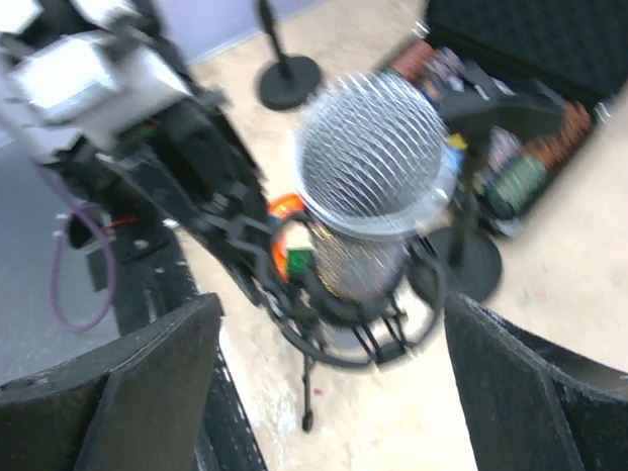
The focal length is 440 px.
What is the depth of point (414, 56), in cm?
62.0
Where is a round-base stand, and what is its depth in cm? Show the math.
Location: (286, 90)
Opposite edges: (258, 98), (319, 68)
Span in the image = √((319 − 258)² + (98 − 68)²) = 68 px
Physical span ≈ 10.6 cm
Depth = focal length × physical span / span in the image = 440 × 10.6 / 68 = 68.6 cm
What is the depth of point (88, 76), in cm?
19.0
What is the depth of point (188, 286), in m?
0.570
